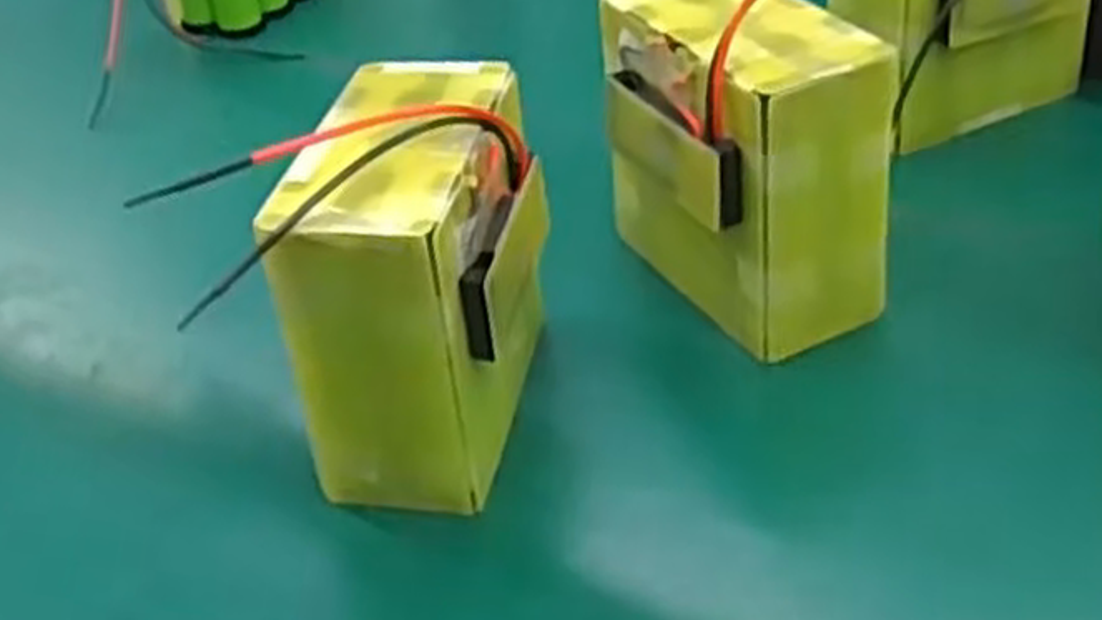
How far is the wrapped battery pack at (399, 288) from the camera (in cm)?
58.2
